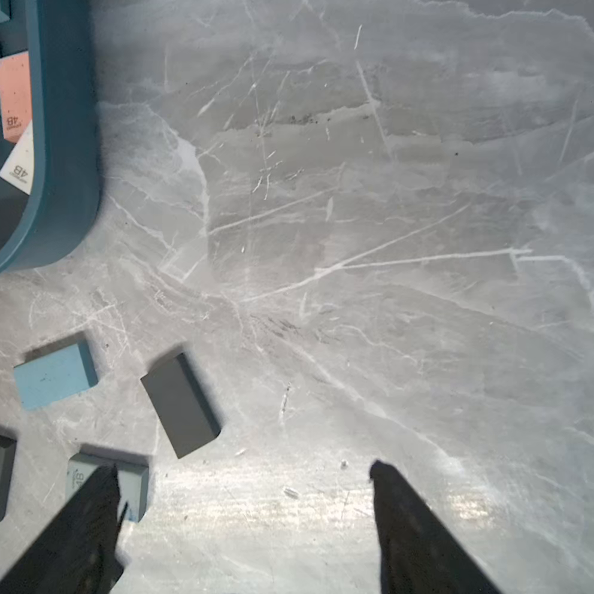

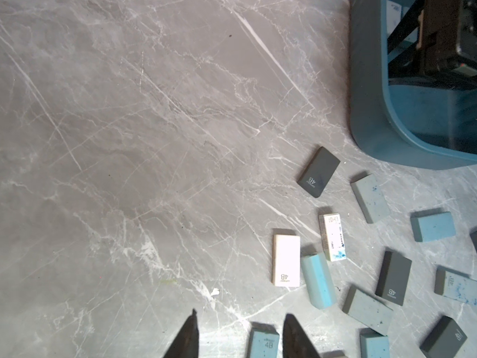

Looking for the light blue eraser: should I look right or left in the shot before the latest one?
left
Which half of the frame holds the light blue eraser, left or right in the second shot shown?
right
